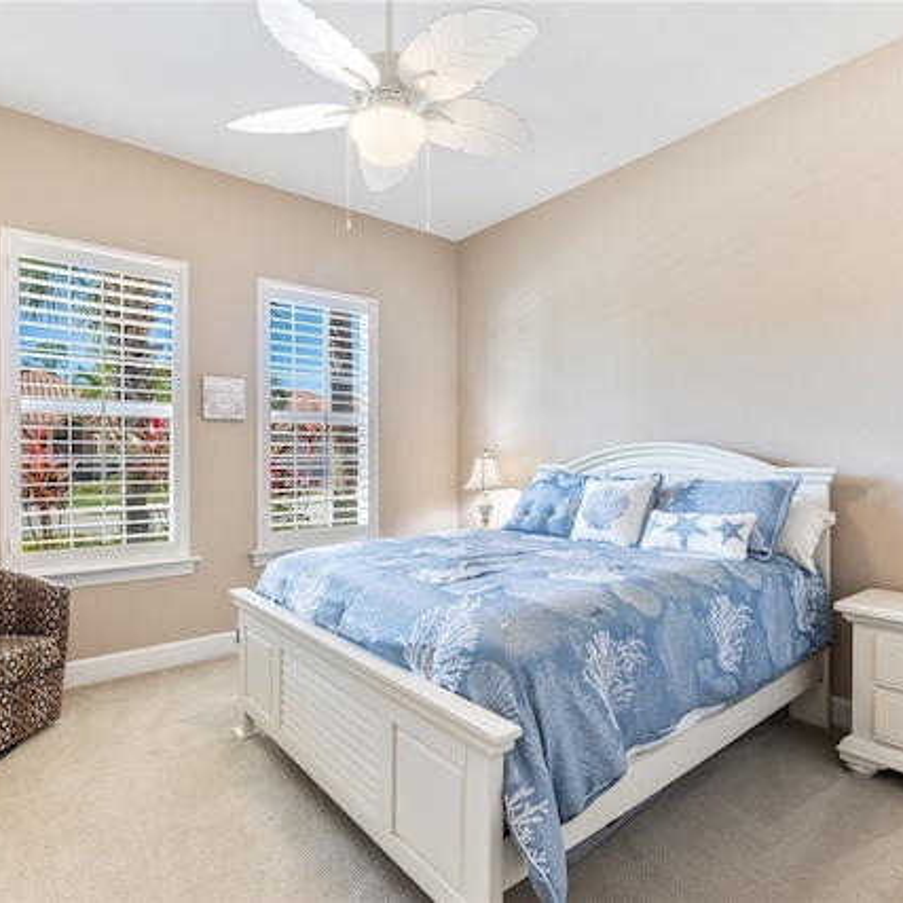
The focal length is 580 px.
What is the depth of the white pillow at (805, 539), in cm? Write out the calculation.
Edge pixels: (816, 502), (793, 562)
Physical span ≈ 28.3 cm
Span in pixels = √((816 - 793)² + (562 - 502)²) = 64 px
Distance = focal length × physical span / span in pixels = 580 × 28.3 / 64 = 256.5 cm
